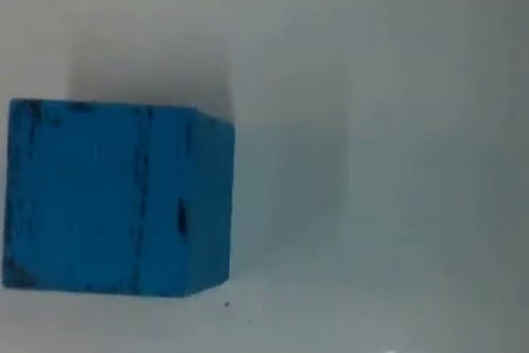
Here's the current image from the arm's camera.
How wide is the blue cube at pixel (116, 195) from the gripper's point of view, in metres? 0.065 metres
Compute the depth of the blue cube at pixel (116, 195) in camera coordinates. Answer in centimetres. 23.1 centimetres
